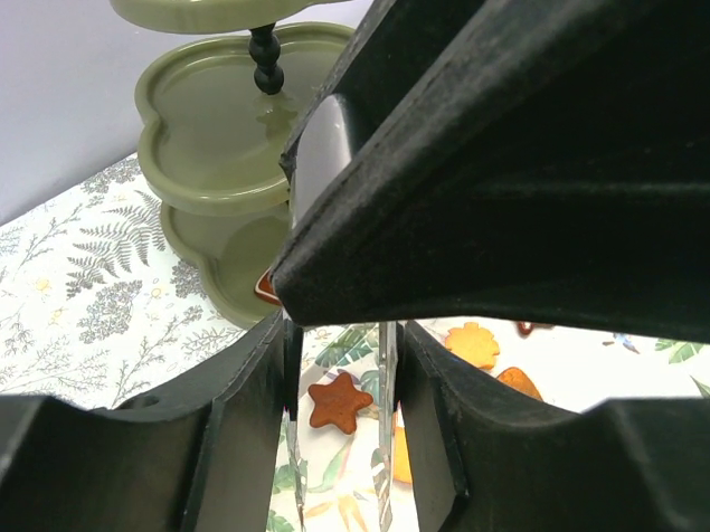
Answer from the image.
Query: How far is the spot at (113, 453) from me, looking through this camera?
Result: Somewhere near 4.4 cm.
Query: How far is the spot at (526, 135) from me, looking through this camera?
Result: Somewhere near 4.4 cm.
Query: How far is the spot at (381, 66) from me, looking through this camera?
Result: Somewhere near 6.9 cm.
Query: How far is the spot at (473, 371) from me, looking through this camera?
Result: Somewhere near 9.4 cm.
